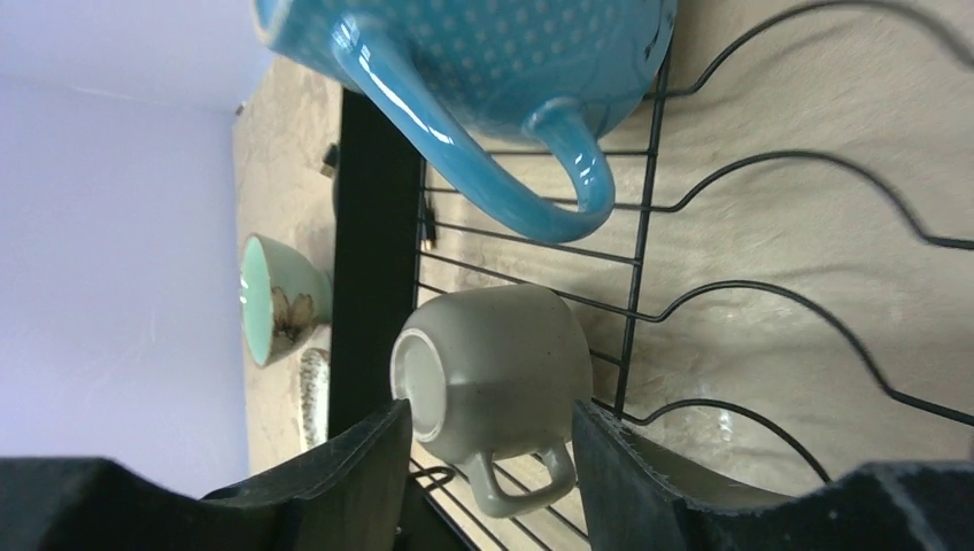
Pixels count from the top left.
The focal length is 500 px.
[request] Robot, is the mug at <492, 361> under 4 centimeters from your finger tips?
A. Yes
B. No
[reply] A. Yes
